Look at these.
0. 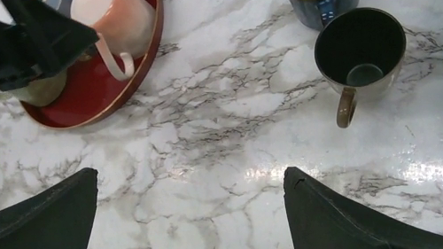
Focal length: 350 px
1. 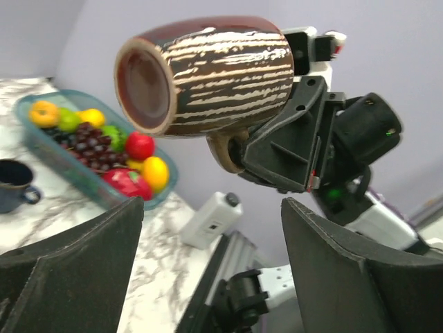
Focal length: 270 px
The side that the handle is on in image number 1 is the left.
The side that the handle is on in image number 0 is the right.
